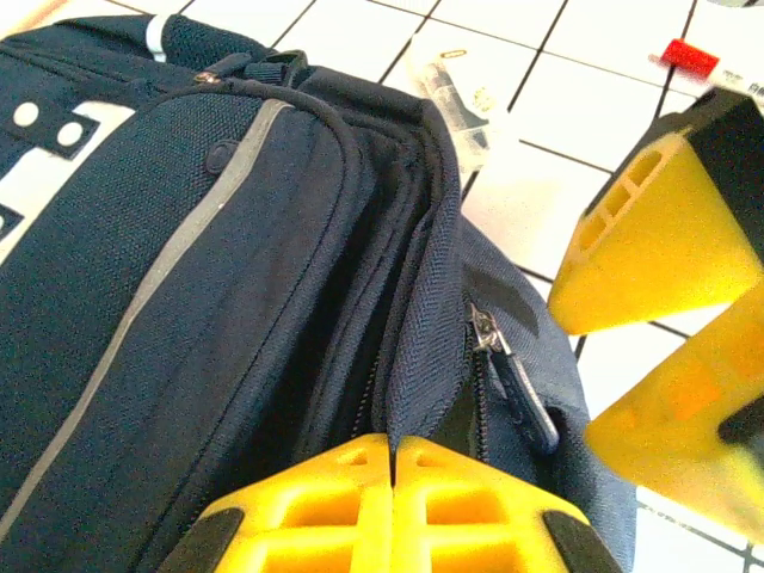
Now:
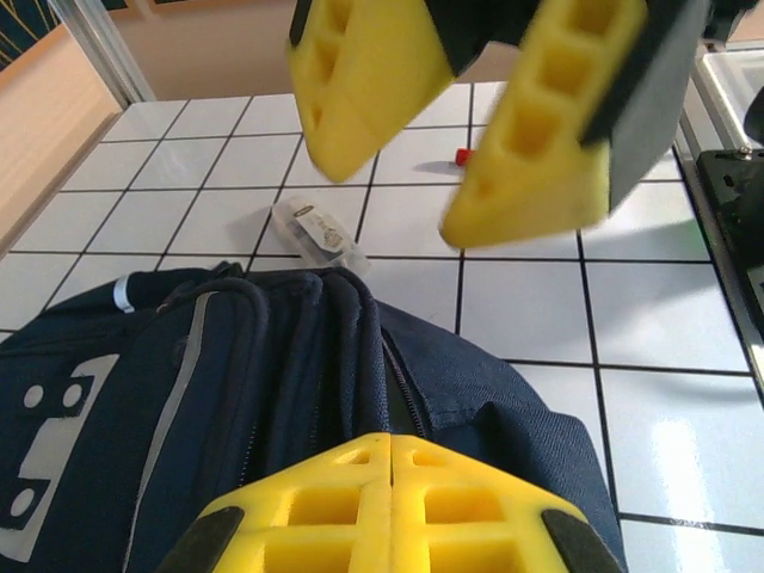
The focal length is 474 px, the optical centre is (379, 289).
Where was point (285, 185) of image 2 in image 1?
[433, 16]
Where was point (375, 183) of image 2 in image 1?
[546, 49]
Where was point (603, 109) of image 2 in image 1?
moved
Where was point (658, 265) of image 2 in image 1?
out of view
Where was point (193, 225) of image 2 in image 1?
[309, 29]
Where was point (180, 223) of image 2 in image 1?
[293, 22]
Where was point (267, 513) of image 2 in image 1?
on the gripper
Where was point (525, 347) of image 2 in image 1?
[690, 319]
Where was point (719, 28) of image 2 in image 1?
moved
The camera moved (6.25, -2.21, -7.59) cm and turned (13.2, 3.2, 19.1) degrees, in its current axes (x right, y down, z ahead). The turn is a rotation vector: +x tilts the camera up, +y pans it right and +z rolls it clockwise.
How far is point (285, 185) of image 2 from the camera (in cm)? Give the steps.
Same point in image 1: (433, 16)
Lens distortion: small
Corrected for the turn = (433, 16) rotated by (-13.2, -3.2, -19.1) degrees = (336, 147)
Shift in x = 336 - 285 = 51 px
Pixels from centre = 336 - 379 = -43 px
Depth = (focal length * move right - pixels from centre * move ahead) / shift = (474 * 6.25 - (-43) * (-7.59)) / 51 = (2962.5 - 326.37) / 51 = 2636.13 / 51 = 51.7 cm
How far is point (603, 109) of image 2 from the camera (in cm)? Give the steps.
Same point in image 1: it moved, so can't triangulate
Depth ≈ 8.7 cm
